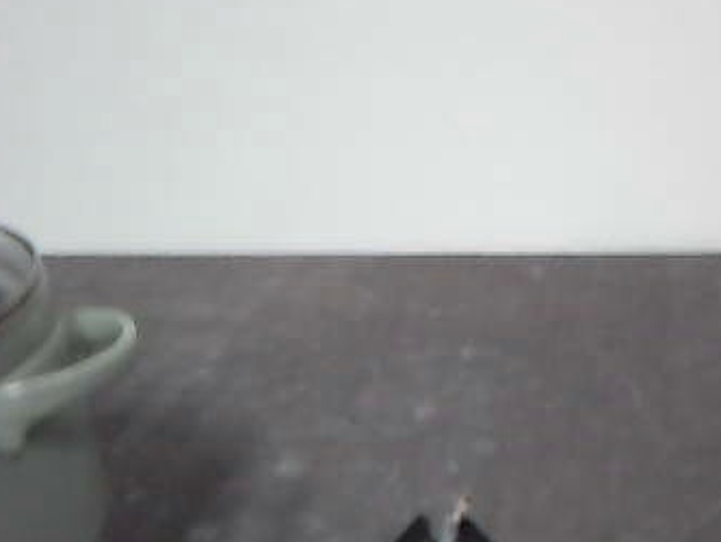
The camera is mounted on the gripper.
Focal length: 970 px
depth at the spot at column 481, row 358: 61 centimeters
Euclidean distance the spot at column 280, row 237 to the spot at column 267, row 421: 31 centimeters
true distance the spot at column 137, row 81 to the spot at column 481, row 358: 39 centimeters
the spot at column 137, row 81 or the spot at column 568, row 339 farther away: the spot at column 137, row 81
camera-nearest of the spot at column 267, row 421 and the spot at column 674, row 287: the spot at column 267, row 421
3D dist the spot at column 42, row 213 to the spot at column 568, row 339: 49 centimeters
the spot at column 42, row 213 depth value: 88 centimeters
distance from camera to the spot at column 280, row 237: 85 centimeters
